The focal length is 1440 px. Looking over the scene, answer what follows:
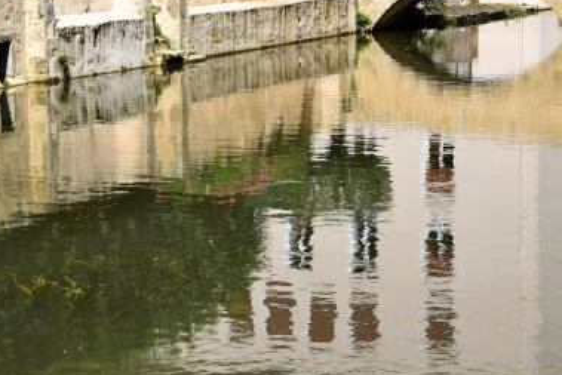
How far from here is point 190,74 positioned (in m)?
26.0

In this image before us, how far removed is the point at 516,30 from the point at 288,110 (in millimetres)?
17614

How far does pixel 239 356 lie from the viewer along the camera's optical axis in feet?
30.0

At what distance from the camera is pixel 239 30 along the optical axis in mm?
30402

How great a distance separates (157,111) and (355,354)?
11811mm

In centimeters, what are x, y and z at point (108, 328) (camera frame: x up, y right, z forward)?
(-96, -117, 981)

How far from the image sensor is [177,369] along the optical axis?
29.1ft

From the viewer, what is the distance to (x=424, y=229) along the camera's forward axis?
12.9 metres

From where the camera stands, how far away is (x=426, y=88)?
2434cm

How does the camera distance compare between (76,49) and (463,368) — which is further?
(76,49)

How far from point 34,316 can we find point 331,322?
2089 millimetres

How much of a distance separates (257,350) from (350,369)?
71 cm

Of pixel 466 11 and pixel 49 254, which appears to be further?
pixel 466 11

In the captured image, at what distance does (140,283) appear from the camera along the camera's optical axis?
1102cm

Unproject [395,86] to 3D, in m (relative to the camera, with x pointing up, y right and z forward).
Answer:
(1.71, 1.93, 24.53)

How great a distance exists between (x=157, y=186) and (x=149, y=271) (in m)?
3.55

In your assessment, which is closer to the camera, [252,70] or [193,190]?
[193,190]

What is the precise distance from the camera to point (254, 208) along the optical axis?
13853 mm

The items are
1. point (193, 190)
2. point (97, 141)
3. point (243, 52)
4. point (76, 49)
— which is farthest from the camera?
point (243, 52)

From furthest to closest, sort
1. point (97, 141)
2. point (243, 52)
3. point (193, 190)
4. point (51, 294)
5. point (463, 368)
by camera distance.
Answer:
point (243, 52) → point (97, 141) → point (193, 190) → point (51, 294) → point (463, 368)

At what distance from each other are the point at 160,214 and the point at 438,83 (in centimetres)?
1237

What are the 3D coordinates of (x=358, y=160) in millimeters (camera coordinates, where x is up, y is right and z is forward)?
(305, 881, 16524)

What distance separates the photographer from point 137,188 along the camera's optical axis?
1466 cm
